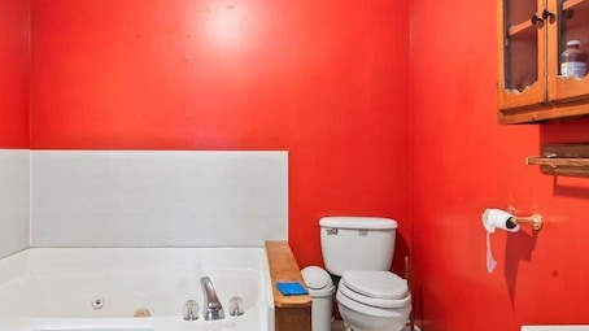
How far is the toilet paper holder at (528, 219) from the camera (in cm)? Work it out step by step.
Opposite edges: (511, 218), (543, 223)
Real size ≈ 11.7 cm
Size in pixels = sqrt((543 - 511)^2 + (223 - 218)^2) = 32 px
Focal length ≈ 430 px
Distance = focal length * real size / size in pixels = 430 * 11.7 / 32 = 157.2 cm
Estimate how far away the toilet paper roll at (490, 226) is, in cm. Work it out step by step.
Opposite edges: (486, 208), (493, 272)
Real size ≈ 24.1 cm
Size in pixels = sqrt((493 - 486)^2 + (272 - 208)^2) = 64 px
Distance = focal length * real size / size in pixels = 430 * 24.1 / 64 = 161.9 cm
